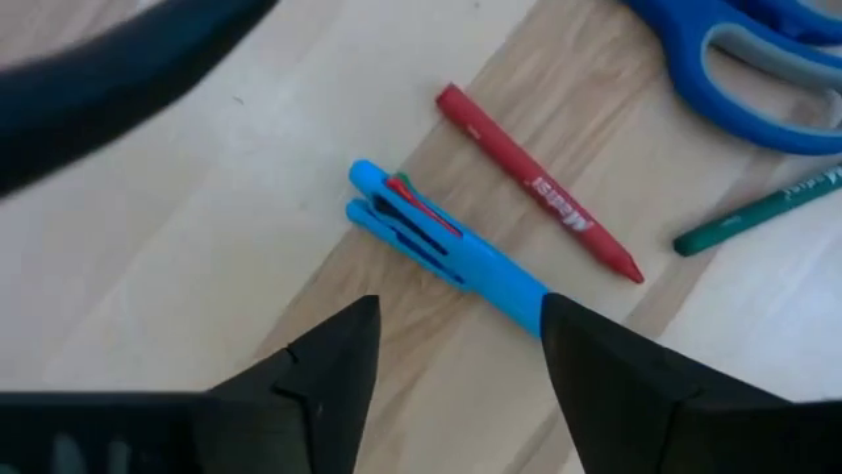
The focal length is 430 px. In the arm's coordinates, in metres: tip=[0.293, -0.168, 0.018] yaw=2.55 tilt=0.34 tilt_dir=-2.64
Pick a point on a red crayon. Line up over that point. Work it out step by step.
Red crayon: pixel (537, 183)
Going straight down, the gripper lands at: (443, 298)
Error right in the picture ≈ 0.028 m
Error up in the picture ≈ 0.035 m
Picture right, in the arm's axes = (cos(yaw), sin(yaw)) = (cos(2.55), sin(2.55)) = (-0.830, 0.558)
Picture up, in the arm's axes = (-sin(yaw), cos(yaw)) = (-0.558, -0.830)
Move = error right × picture right + error up × picture up = 0.028 × (-0.830, 0.558) + 0.035 × (-0.558, -0.830) = (-0.043, -0.013) m
Target = tip + move = (0.293, -0.168) + (-0.043, -0.013) = (0.250, -0.181) m
Distance to move = √((-0.043)² + (-0.013)²) = 0.045 m
Lined up to begin with (within 0.02 m)? 0.045 ≥ 0.02, so no
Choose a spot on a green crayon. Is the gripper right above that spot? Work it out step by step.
Green crayon: pixel (763, 208)
Going straight down, the gripper lands at: (443, 298)
Error right in the picture ≈ 0.106 m
Error up in the picture ≈ 0.028 m
Picture right, in the arm's axes = (cos(yaw), sin(yaw)) = (cos(2.55), sin(2.55)) = (-0.830, 0.558)
Picture up, in the arm's axes = (-sin(yaw), cos(yaw)) = (-0.558, -0.830)
Move = error right × picture right + error up × picture up = 0.106 × (-0.830, 0.558) + 0.028 × (-0.558, -0.830) = (-0.104, 0.036) m
Target = tip + move = (0.293, -0.168) + (-0.104, 0.036) = (0.189, -0.132) m
Distance to move = √((-0.104)² + 0.036²) = 0.110 m
Lined up (within 0.02 m)? 0.110 ≥ 0.02, so no
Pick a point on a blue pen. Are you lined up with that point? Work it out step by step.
Blue pen: pixel (441, 236)
Going straight down, the gripper lands at: (443, 298)
Error right in the picture ≈ -0.002 m
Error up in the picture ≈ 0.019 m
Picture right, in the arm's axes = (cos(yaw), sin(yaw)) = (cos(2.55), sin(2.55)) = (-0.830, 0.558)
Picture up, in the arm's axes = (-sin(yaw), cos(yaw)) = (-0.558, -0.830)
Move = error right × picture right + error up × picture up = -0.002 × (-0.830, 0.558) + 0.019 × (-0.558, -0.830) = (-0.009, -0.017) m
Target = tip + move = (0.293, -0.168) + (-0.009, -0.017) = (0.284, -0.185) m
Distance to move = √((-0.009)² + (-0.017)²) = 0.019 m
Lined up (within 0.02 m)? 0.019 < 0.02, so yes
